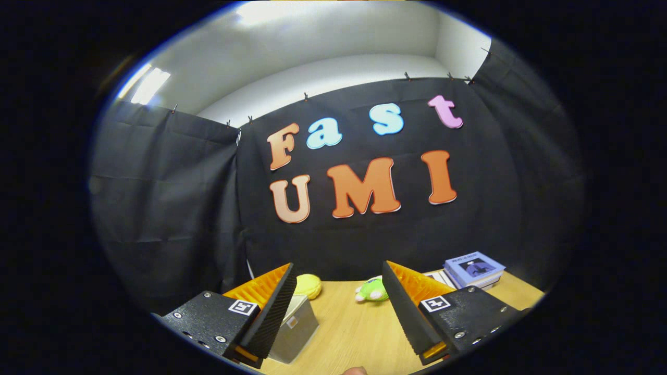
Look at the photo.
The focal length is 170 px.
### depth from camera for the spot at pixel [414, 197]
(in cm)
80.8 cm

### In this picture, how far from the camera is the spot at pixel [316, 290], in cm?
58.8 cm

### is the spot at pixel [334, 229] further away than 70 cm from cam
yes

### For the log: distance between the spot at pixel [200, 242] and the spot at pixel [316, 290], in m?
0.739 m

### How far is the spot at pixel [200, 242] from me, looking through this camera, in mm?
717 mm

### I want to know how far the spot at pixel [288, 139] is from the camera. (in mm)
1105 mm

